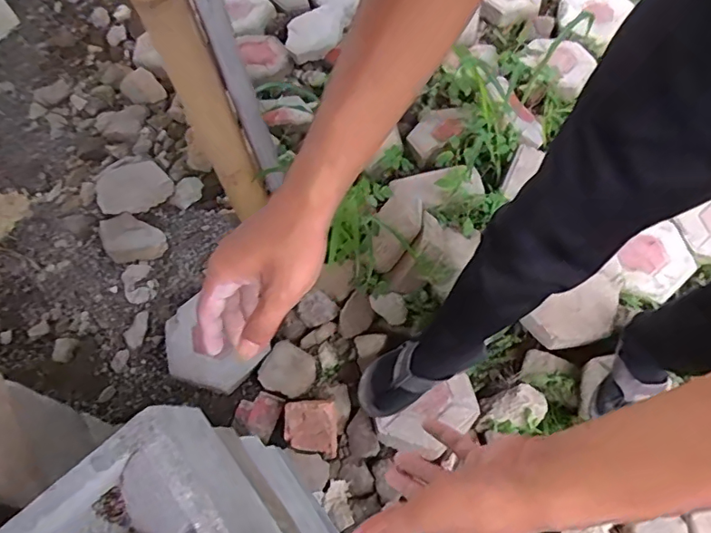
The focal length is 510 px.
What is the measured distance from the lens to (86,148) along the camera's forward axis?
4.409 ft

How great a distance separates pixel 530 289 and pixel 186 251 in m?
0.764

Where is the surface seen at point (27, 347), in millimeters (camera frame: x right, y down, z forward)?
(-700, 173, 1081)

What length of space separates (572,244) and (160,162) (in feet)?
3.461

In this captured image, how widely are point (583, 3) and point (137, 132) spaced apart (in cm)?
132.6

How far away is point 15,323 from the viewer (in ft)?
3.618

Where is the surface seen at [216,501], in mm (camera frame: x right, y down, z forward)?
(-113, 191, 411)

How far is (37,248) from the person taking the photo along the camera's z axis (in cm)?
117.7

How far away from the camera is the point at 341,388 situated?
0.999 metres

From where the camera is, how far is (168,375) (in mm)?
1029

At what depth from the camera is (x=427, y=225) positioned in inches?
42.92

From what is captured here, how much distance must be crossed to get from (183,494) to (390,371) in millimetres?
592

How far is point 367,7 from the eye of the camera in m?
0.337

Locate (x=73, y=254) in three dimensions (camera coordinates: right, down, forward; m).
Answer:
(-0.647, -0.028, 1.161)

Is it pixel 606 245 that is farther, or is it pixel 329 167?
pixel 606 245

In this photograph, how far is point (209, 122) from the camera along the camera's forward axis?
0.902 m

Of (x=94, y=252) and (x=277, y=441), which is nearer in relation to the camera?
(x=277, y=441)

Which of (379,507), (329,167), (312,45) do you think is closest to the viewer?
(329,167)

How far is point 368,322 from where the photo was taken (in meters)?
1.073

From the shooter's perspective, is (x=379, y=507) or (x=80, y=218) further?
(x=80, y=218)

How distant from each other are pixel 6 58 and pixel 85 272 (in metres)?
0.804

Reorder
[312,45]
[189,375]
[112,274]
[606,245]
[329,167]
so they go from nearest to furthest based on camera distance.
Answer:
[329,167]
[606,245]
[189,375]
[112,274]
[312,45]

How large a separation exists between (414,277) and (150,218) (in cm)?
65.3
